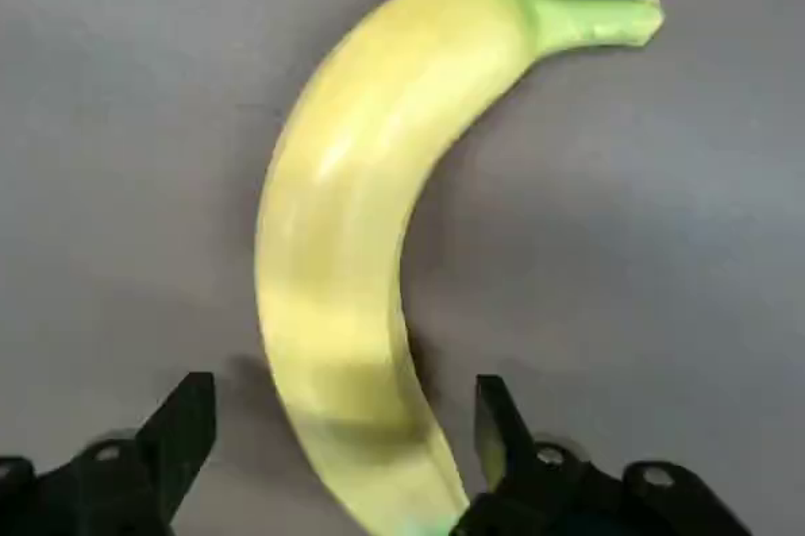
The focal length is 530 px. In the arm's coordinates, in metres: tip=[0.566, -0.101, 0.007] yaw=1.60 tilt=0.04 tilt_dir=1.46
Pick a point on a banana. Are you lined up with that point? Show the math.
Banana: at (422, 66)
Where the gripper would land: (347, 389)
Offset right in the image ~ 0.020 m
Offset up in the image ~ 0.089 m
Image right, in the arm's axes = (cos(yaw), sin(yaw)) = (cos(1.60), sin(1.60)) = (-0.029, 1.000)
Image up, in the arm's axes = (-sin(yaw), cos(yaw)) = (-1.000, -0.029)
Move = offset right * image right + offset up * image up = 0.020 * (-0.029, 1.000) + 0.089 * (-1.000, -0.029) = (-0.090, 0.017) m
Target = tip + move = (0.566, -0.101) + (-0.090, 0.017) = (0.476, -0.084) m
Length of the move = sqrt((-0.090)**2 + 0.017**2) = 0.092 m
Lined up (within 0.02 m)? 0.092 >= 0.02, so no
